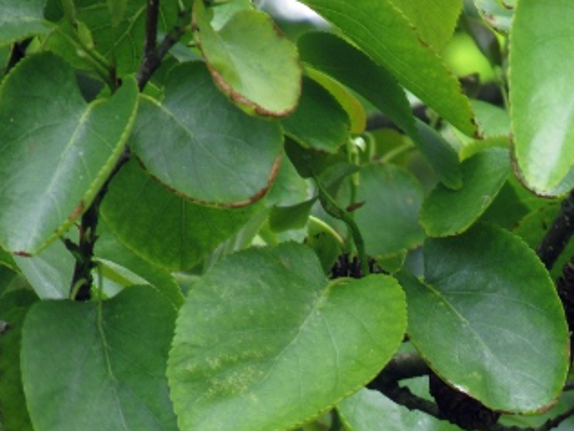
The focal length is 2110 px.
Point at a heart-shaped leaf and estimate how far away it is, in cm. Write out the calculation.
Position in the image: (276, 344)
Edge pixels: (172, 397), (395, 283)
Span in the image = √((395 − 172)² + (397 − 283)²) = 250 px
Physical span ≈ 5.2 cm
Distance from the camera = focal length × physical span / span in the image = 2110 × 5.2 / 250 = 43.9 cm
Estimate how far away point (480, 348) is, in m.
0.463
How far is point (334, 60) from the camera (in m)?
0.478
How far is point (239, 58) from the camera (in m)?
0.436
